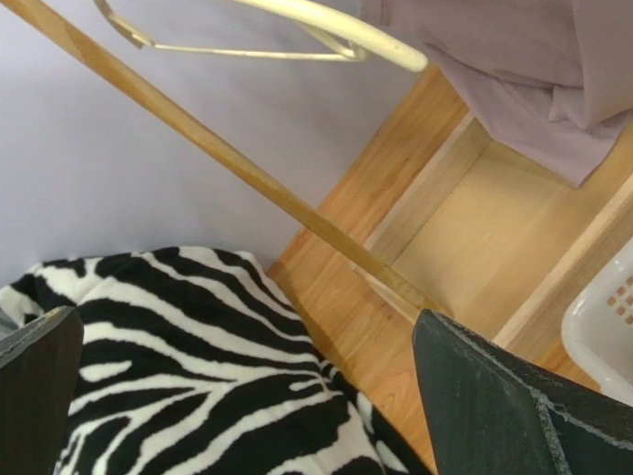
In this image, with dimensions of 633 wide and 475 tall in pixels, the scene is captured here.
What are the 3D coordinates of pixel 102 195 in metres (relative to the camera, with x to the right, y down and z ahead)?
(-0.285, -0.056, 0.761)

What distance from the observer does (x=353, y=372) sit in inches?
28.74

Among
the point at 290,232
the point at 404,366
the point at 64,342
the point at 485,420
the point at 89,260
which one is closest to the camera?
the point at 485,420

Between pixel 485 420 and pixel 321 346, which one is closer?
pixel 485 420

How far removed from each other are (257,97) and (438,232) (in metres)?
0.303

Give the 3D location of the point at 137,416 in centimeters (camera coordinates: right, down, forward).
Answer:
(-17.1, 17.1, 54.6)

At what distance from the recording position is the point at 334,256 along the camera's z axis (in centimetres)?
85.3

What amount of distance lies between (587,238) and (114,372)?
48.0cm

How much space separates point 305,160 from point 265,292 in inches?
8.56

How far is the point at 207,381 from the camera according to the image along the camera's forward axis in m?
0.594

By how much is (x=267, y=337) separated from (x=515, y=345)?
0.267 metres

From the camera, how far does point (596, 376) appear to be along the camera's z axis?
1.476 ft

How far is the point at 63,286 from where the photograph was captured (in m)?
0.711

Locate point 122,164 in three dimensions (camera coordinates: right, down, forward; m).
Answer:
(-0.256, -0.096, 0.756)

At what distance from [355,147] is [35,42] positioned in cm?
47.6

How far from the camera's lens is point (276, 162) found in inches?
34.09

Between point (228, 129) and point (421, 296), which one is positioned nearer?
point (421, 296)

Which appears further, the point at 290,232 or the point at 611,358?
the point at 290,232

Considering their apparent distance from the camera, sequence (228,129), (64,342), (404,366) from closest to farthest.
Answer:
(64,342) < (404,366) < (228,129)

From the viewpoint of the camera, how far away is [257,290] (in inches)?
30.73

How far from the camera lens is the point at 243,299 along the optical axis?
2.410 feet

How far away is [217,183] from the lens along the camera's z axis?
83.4 centimetres

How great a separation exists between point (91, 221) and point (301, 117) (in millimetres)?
328
